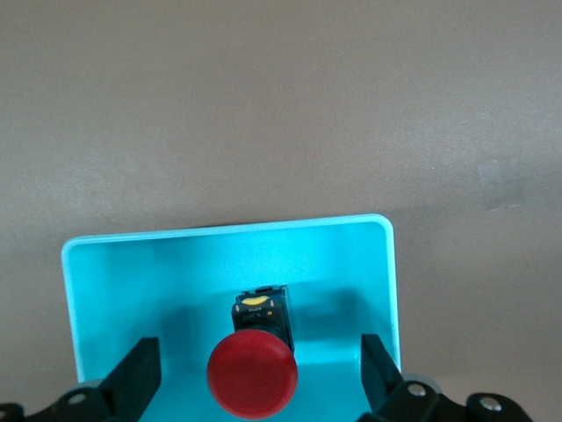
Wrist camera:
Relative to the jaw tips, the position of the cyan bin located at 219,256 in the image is higher.
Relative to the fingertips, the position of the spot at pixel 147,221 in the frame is higher.
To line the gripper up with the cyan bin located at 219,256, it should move 3.0cm to the left and 3.1cm up.
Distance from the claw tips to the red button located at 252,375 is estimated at 2.5cm.
